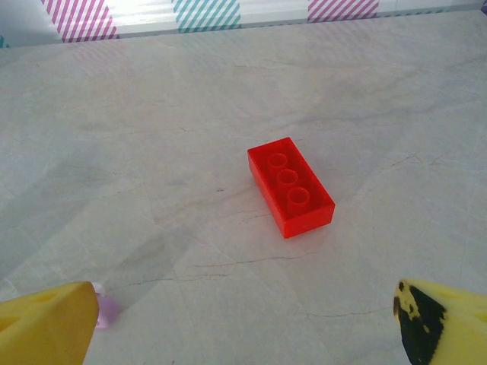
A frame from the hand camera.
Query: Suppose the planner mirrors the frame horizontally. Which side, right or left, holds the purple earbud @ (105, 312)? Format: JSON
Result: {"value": "right"}
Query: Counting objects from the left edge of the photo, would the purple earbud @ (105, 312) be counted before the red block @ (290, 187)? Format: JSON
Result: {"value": "yes"}
